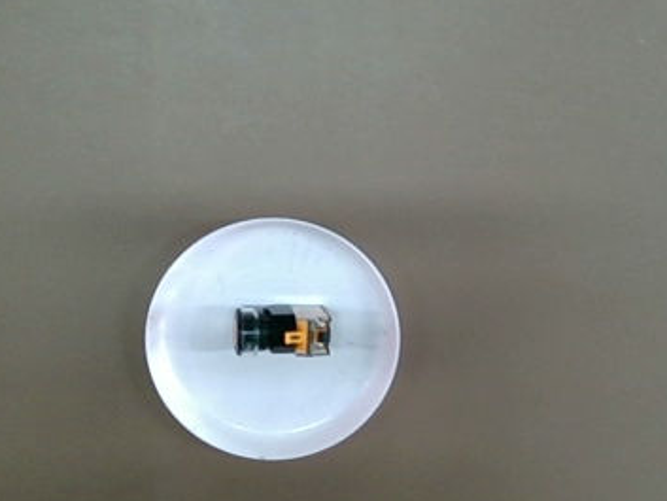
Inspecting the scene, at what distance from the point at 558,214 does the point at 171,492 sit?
0.368 m

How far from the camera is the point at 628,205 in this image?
552 mm

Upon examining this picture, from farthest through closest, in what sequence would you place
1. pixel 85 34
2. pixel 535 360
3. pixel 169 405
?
pixel 535 360, pixel 169 405, pixel 85 34

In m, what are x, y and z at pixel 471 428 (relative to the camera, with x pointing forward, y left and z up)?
(0.577, -0.109, -0.141)

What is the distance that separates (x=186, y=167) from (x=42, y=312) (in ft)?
0.500

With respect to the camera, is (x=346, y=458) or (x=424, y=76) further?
(x=346, y=458)

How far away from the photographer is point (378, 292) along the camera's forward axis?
0.539 metres

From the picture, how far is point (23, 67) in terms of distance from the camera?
0.503 metres

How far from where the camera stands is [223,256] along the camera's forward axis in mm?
532

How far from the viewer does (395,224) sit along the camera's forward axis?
542 millimetres

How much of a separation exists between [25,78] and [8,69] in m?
0.013

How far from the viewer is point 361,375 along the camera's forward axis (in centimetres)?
55.6

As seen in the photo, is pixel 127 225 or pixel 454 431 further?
pixel 454 431

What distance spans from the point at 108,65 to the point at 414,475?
15.19 inches

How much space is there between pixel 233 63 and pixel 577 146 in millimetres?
256

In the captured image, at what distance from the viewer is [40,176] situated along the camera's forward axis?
0.517 meters

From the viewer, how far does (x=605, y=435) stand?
1.922 feet

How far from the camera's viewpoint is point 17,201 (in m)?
0.519

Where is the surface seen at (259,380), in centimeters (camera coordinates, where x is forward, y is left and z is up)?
(55.3, 5.6, -9.9)

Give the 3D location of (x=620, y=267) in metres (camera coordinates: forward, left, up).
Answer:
(0.560, -0.220, -0.013)

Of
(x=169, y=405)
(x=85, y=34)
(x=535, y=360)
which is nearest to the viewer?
(x=85, y=34)

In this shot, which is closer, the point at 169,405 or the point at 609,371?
the point at 169,405

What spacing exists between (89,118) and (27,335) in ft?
0.550
